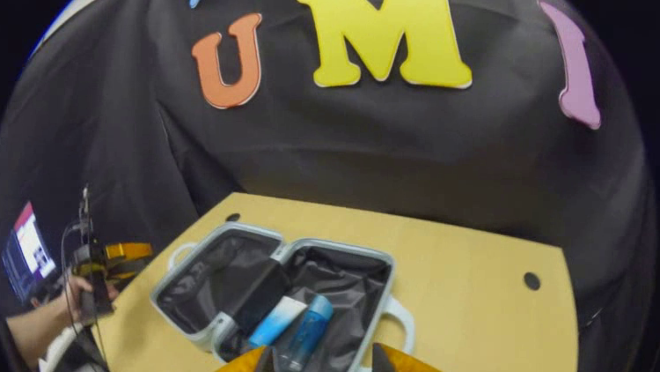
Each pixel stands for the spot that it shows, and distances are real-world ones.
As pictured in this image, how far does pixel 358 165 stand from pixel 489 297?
475 millimetres

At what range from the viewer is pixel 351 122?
703 mm

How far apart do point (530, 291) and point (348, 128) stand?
0.58 meters

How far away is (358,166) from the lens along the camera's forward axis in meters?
0.76

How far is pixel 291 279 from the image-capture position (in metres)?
0.51

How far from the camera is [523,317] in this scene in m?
0.38

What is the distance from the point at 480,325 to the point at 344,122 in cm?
58.0

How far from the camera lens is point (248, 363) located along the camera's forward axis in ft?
0.35

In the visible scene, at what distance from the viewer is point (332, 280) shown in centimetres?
50.2

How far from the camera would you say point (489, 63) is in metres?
0.52

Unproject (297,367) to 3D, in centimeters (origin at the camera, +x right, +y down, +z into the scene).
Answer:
(-4.4, 29.0, 33.8)

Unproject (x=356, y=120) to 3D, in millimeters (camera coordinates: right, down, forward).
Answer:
(66, -185, 696)

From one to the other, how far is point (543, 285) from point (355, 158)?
0.56 m

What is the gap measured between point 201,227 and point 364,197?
482mm

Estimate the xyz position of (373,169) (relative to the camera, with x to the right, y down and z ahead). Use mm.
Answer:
(113, -51, 750)

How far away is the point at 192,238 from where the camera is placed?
74.1 cm

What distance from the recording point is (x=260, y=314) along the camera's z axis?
0.43 m
